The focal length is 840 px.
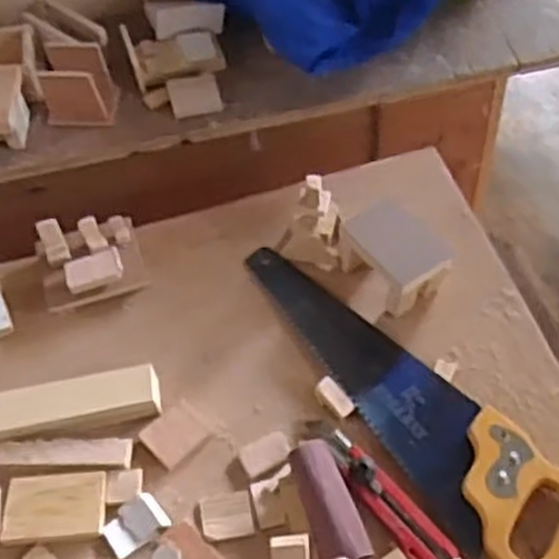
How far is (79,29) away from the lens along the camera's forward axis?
0.93 metres

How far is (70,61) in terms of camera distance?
2.993 ft

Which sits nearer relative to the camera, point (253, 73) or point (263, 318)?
point (263, 318)

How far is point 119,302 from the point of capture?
0.80m

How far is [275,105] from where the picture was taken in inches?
37.96

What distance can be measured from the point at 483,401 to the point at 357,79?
0.41 metres

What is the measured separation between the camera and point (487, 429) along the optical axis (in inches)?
27.13

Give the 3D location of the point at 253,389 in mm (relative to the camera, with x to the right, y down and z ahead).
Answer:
(-22, 97, 744)

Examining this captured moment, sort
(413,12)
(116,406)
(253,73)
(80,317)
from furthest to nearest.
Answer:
(253,73)
(413,12)
(80,317)
(116,406)

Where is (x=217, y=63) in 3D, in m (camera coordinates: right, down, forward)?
(-0.068, -0.237, 0.938)

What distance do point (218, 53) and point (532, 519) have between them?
58.8 cm

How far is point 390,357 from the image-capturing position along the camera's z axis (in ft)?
2.46

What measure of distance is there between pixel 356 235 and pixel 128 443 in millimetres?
275

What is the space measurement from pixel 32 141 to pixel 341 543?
0.53m

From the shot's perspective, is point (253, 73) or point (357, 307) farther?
point (253, 73)

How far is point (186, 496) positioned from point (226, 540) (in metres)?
0.05

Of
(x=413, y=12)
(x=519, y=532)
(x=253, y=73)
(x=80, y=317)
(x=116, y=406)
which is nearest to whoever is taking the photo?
(x=519, y=532)

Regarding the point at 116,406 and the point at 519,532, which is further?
the point at 116,406

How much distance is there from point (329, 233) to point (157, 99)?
0.26m

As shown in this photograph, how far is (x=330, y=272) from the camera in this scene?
31.80 inches

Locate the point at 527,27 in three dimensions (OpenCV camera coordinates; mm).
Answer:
(288, -293, 968)

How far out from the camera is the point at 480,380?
0.73 metres

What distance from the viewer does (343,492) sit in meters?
0.65
